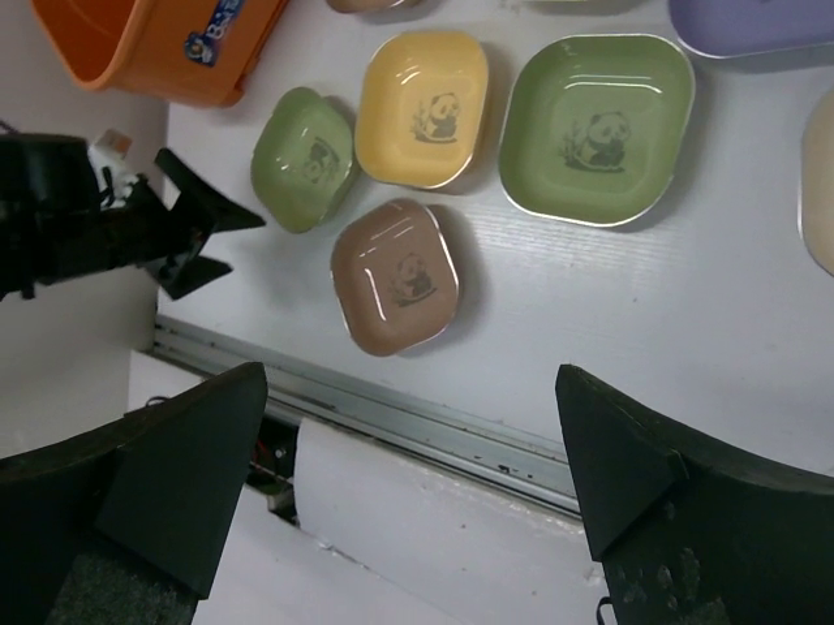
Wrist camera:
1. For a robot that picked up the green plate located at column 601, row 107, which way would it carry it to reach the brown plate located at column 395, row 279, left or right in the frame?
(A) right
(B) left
(B)
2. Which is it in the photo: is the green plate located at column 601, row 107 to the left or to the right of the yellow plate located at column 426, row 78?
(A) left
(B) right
(B)
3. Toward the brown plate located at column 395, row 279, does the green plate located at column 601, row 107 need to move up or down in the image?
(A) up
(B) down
(B)
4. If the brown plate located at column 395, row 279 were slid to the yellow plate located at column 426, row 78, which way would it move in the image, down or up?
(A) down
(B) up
(B)
